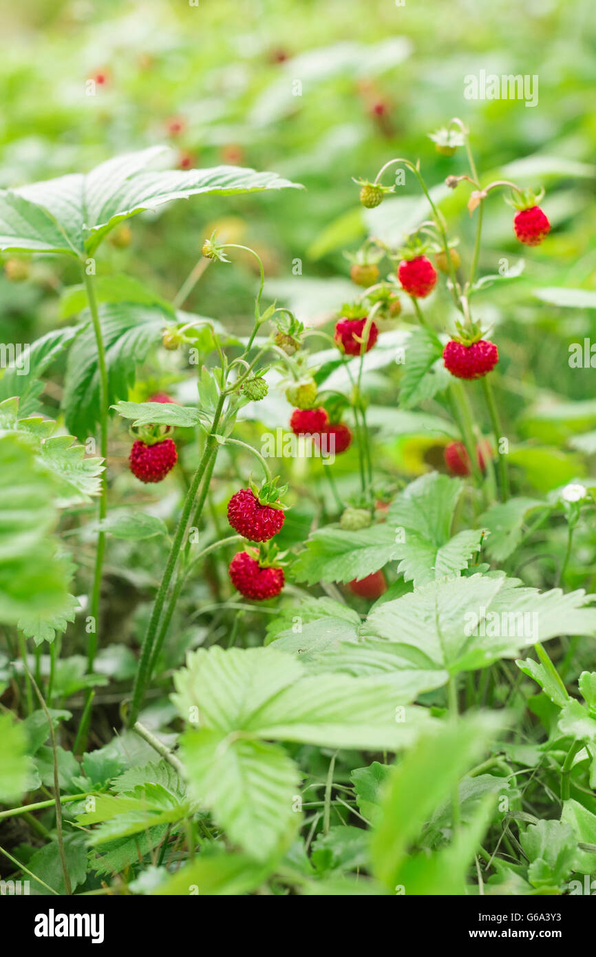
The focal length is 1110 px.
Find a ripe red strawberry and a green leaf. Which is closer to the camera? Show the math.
Ripe red strawberry: at (254, 517), depth ≈ 25.2 cm
Green leaf: at (109, 201), depth ≈ 29.0 cm
Depths: 25.2 < 29.0
Closer to the camera: ripe red strawberry
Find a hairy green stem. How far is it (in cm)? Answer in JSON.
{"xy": [172, 566], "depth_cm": 26.5}
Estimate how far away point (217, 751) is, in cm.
20.2
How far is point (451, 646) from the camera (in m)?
0.228
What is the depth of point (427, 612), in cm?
24.1
